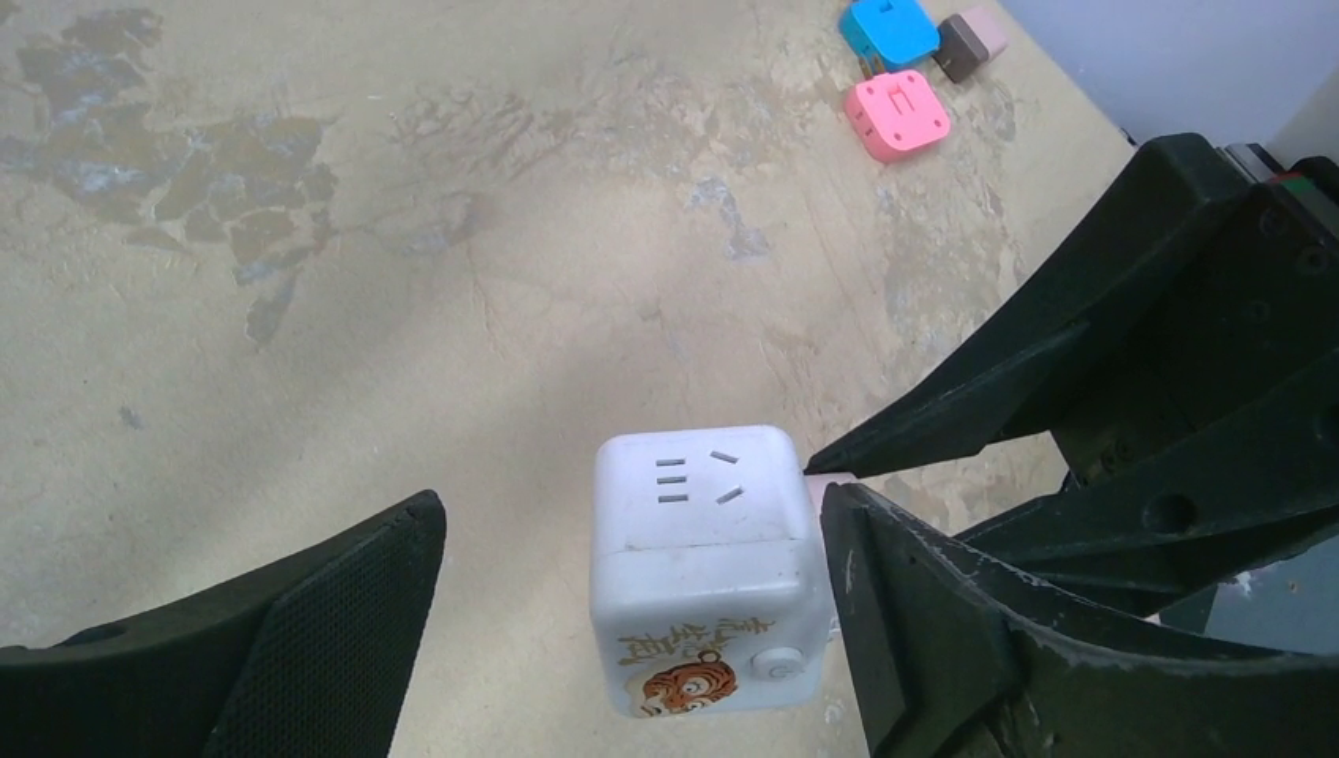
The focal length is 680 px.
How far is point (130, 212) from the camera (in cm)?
28.6
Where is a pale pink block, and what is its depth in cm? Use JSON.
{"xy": [894, 111], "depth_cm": 44.3}
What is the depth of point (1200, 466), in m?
0.132
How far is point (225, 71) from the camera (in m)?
0.317
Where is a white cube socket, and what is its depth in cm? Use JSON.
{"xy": [709, 567], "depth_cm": 15.6}
